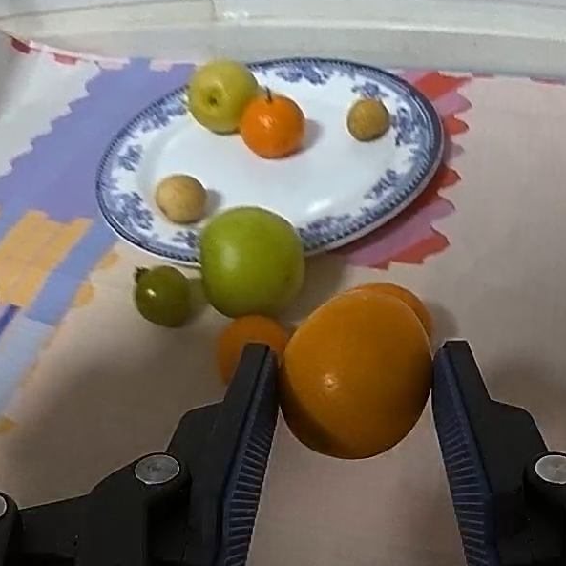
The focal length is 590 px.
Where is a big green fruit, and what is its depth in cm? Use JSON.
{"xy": [248, 247], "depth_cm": 23.9}
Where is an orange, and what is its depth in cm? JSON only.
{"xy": [354, 385], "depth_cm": 10.6}
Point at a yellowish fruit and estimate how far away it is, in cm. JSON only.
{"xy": [179, 195], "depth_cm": 31.3}
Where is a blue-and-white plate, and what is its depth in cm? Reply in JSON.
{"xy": [344, 186], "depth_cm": 34.1}
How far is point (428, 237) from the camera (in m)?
0.306
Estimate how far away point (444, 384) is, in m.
0.102
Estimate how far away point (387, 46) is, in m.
0.431
